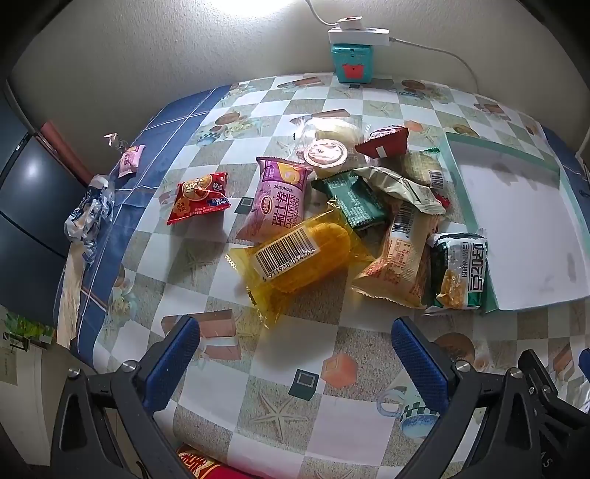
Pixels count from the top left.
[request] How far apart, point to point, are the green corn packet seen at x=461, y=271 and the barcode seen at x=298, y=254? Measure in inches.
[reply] Taking depth into account, the green corn packet seen at x=461, y=271 and the barcode seen at x=298, y=254 are 5 in apart.
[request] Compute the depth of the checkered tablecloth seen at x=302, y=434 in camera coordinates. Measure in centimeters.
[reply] The distance between the lens and the checkered tablecloth seen at x=302, y=434 is 15 cm.
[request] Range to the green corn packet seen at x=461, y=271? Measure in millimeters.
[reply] The green corn packet seen at x=461, y=271 is at a depth of 148 mm.
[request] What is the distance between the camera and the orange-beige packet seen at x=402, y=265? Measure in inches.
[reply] The depth of the orange-beige packet seen at x=402, y=265 is 6 in.
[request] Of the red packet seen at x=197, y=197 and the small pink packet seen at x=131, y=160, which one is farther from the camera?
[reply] Comparing the small pink packet seen at x=131, y=160 with the red packet seen at x=197, y=197, the object at greater depth is the small pink packet.
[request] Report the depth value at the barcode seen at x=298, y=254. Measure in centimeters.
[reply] The barcode seen at x=298, y=254 sits 17 cm from the camera.
